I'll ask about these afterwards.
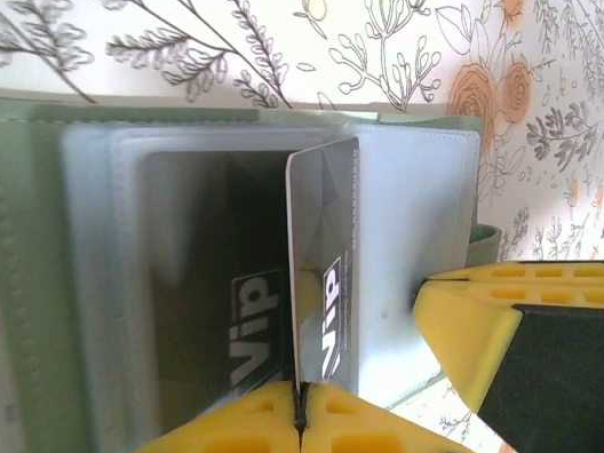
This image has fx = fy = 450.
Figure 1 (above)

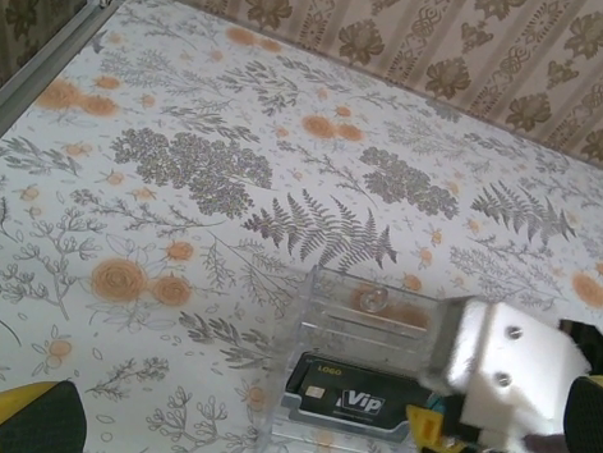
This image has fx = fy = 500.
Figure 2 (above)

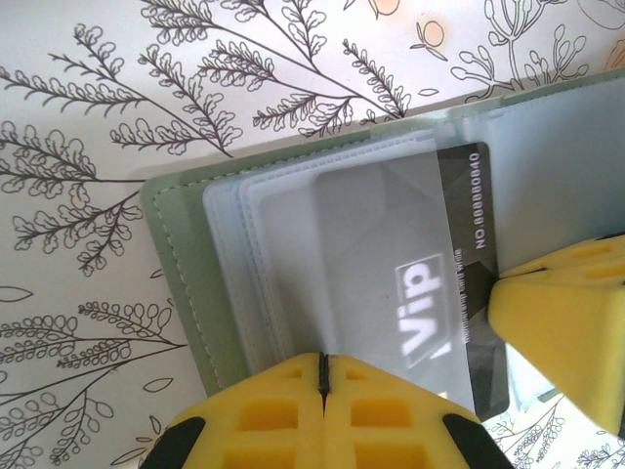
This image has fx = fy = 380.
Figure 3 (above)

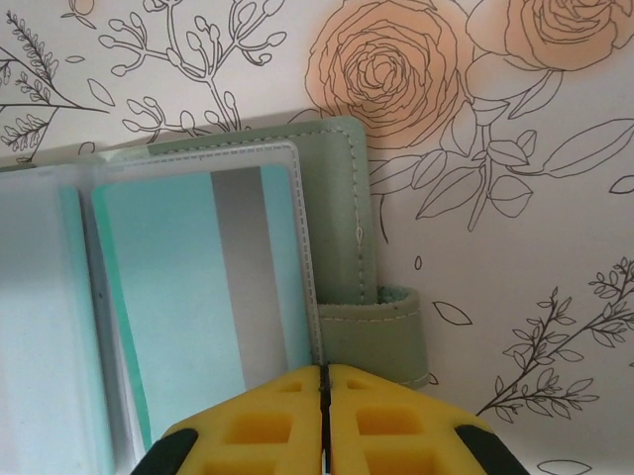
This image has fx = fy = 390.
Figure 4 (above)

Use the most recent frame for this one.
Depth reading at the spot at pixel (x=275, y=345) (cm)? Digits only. 9.2
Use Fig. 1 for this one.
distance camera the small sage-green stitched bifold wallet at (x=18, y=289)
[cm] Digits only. 7.7
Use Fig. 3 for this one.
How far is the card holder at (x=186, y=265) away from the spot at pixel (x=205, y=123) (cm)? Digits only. 3.3
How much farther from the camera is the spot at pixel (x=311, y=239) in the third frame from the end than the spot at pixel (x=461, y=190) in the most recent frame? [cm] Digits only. 38.5
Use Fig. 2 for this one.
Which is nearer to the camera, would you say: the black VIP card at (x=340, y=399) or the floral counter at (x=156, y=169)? black VIP card
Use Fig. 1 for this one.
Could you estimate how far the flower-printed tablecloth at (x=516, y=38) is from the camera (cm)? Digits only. 19.6
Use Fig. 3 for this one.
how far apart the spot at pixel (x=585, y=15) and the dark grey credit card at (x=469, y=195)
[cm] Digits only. 7.8
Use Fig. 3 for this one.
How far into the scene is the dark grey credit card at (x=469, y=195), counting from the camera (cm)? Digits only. 10.7
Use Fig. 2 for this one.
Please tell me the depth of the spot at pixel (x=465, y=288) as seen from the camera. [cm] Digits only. 50.2
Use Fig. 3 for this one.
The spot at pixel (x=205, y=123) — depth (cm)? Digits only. 8.8
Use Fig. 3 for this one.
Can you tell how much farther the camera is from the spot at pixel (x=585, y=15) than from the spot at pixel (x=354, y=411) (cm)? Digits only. 5.3
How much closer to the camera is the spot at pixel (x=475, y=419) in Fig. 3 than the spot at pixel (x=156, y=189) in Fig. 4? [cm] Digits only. 3.0
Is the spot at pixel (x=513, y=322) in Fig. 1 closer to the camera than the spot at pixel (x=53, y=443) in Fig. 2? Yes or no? No.
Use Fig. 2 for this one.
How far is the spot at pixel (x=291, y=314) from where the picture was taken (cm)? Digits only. 41.8
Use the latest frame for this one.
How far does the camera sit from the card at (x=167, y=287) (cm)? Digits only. 9.4
